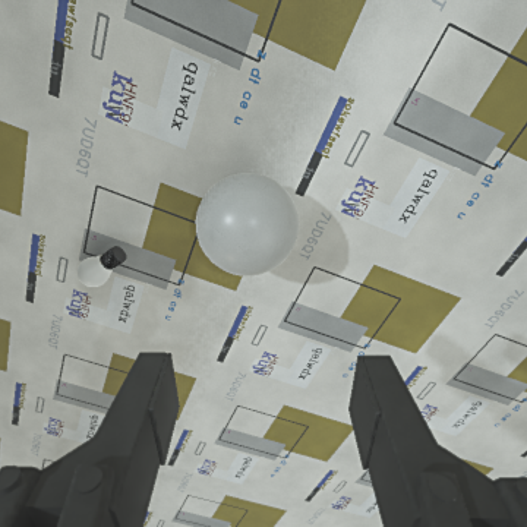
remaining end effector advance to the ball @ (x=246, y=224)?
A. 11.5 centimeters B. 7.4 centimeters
A.
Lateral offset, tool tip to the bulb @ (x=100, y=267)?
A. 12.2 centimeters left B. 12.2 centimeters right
A.
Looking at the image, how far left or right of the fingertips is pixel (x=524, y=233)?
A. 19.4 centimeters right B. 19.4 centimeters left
A.
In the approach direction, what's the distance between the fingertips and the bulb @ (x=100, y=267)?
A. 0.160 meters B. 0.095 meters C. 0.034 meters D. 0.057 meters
A.
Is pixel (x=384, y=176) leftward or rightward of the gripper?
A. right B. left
A.
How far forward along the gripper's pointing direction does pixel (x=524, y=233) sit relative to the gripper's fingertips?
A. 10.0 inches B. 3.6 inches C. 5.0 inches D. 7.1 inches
D.
